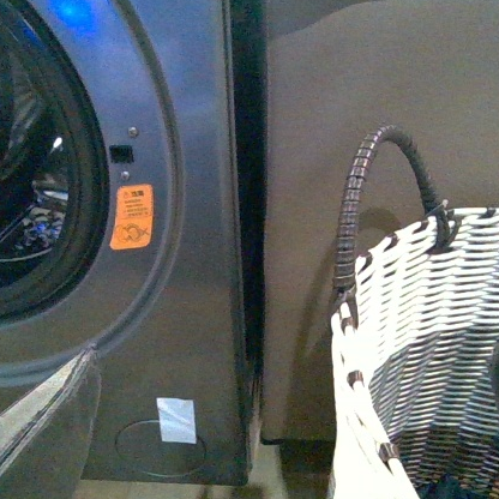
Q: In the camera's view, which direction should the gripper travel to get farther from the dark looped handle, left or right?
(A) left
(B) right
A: A
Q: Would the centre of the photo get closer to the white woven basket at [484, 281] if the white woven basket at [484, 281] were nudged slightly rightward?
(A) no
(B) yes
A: A
